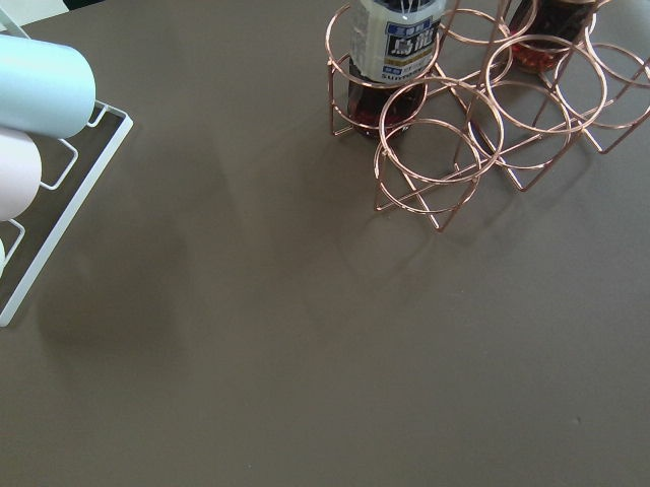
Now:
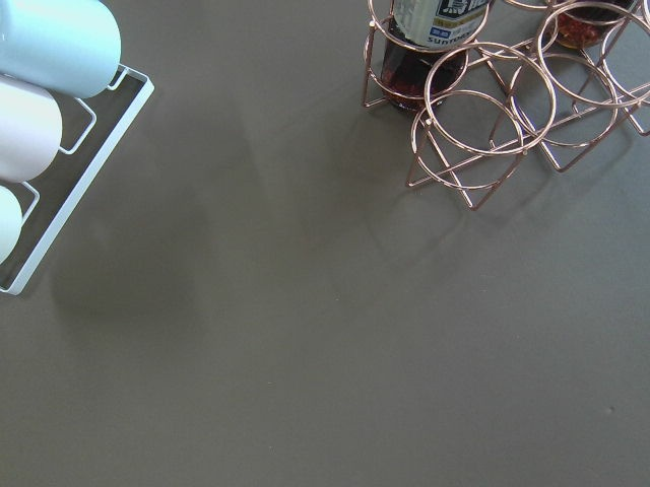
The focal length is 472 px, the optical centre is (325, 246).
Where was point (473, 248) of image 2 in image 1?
[440, 267]
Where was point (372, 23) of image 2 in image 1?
[329, 62]
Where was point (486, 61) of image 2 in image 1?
[449, 88]
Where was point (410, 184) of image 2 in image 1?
[378, 208]
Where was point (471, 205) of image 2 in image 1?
[437, 226]
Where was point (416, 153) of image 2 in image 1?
[379, 180]
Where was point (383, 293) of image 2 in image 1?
[354, 314]
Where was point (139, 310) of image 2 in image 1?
[121, 338]
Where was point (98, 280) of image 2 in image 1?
[81, 310]
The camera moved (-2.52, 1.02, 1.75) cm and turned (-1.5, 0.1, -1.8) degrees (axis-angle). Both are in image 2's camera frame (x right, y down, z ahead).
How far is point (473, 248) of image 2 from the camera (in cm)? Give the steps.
In image 1: (440, 267)
Lens distortion: small
Without the rotation = (440, 267) rotated by (1.5, -0.1, 1.8) degrees = (439, 258)
Disparity in x = 439 - 473 = -34 px
Pixels from centre = 439 - 325 = 114 px
Depth = (focal length × move right - pixels from centre × move ahead) / disparity = (472 × (-2.52) - 114 × 1.75) / (-34) = (-1189.44 - 199.5) / (-34) = -1388.94 / (-34) = 40.9 cm
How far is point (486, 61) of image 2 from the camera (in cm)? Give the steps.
In image 1: (449, 88)
Lens distortion: small
Without the rotation = (449, 88) rotated by (1.5, -0.1, 1.8) degrees = (454, 78)
Disparity in x = 454 - 486 = -32 px
Pixels from centre = 454 - 325 = 129 px
Depth = (focal length × move right - pixels from centre × move ahead) / disparity = (472 × (-2.52) - 129 × 1.75) / (-32) = (-1189.44 - 225.75) / (-32) = -1415.19 / (-32) = 44.2 cm
